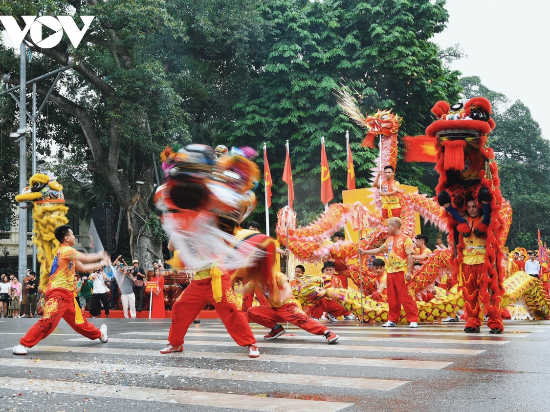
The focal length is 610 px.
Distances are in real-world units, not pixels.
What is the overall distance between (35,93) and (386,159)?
15.4 metres

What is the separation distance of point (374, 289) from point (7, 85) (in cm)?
2184

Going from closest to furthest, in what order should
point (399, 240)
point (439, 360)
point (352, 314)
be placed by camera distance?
1. point (439, 360)
2. point (399, 240)
3. point (352, 314)

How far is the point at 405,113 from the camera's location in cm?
2665

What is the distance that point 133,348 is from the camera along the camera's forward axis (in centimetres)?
800

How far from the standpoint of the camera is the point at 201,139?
2863cm

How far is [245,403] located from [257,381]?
2.92 feet

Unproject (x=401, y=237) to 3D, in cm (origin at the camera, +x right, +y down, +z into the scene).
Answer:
(209, 53, 1014)

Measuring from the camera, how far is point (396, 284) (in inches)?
397

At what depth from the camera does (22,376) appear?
235 inches

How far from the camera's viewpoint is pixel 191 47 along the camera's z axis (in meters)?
25.6

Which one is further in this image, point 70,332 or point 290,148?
point 290,148

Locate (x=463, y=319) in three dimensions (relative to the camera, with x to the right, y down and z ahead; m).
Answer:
(3.58, 2.14, 11.66)

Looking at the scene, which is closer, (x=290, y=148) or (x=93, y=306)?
(x=93, y=306)

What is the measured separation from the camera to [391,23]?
26002mm

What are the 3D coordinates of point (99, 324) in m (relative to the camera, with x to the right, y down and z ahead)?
(-3.74, 2.55, 13.11)

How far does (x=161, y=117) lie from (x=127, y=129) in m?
1.32

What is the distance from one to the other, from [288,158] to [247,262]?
49.8 ft

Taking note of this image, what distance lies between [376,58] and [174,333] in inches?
810

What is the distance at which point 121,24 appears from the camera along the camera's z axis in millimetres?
21661

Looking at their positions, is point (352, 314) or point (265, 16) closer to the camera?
point (352, 314)

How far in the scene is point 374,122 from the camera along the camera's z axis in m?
13.2

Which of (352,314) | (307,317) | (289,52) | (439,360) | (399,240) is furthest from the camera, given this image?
(289,52)
